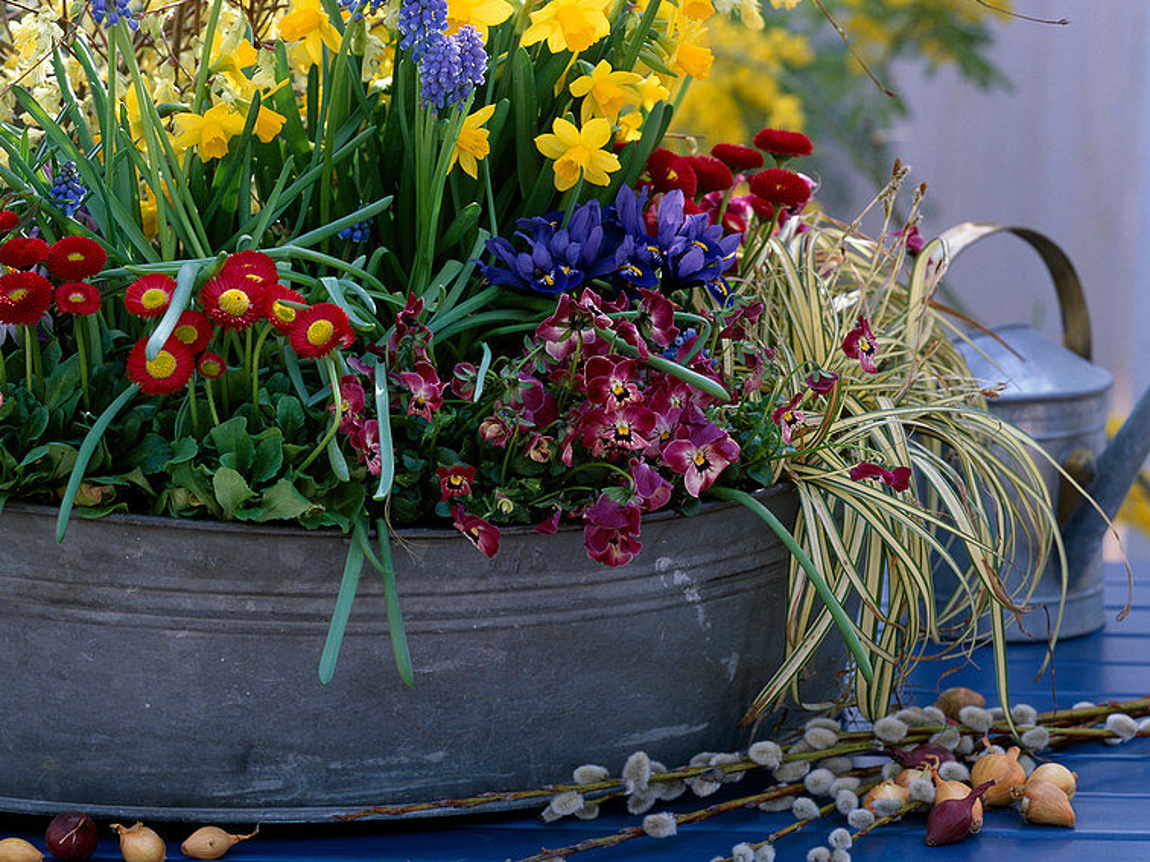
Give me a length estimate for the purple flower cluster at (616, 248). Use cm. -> Somewhere around 12.6 centimeters.
